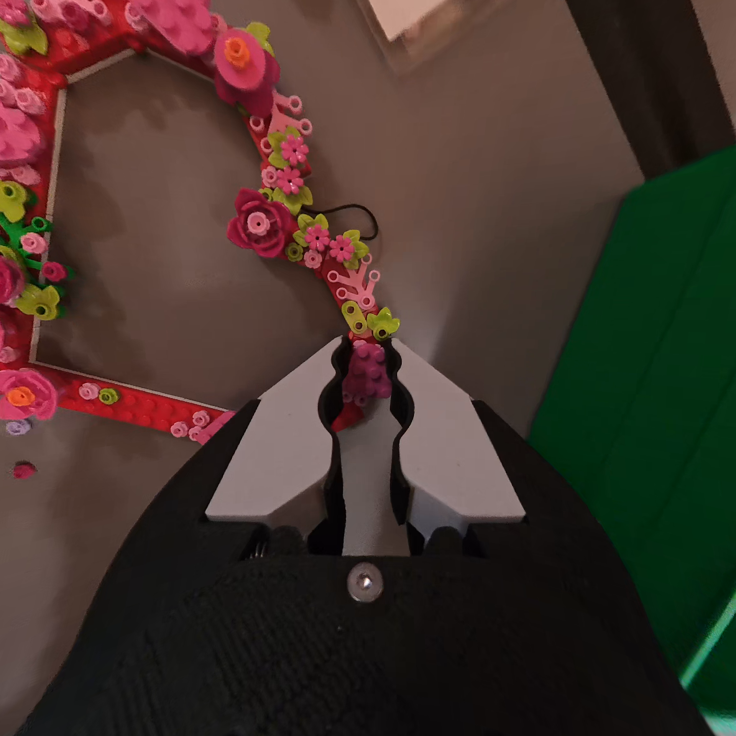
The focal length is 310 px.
Input: What depth would a depth sensor at the camera report for the grey table seen at (x=478, y=199) in cm? Just the number.
Output: 15
Input: depth of the spot at pixel (x=361, y=406) relative to the spot at pixel (x=293, y=204), how much more
Measure in cm. Just the number.
Output: 4
Input: Looking at this photo, what's the depth of the spot at pixel (x=348, y=100) in cm? Just the number.
Output: 13
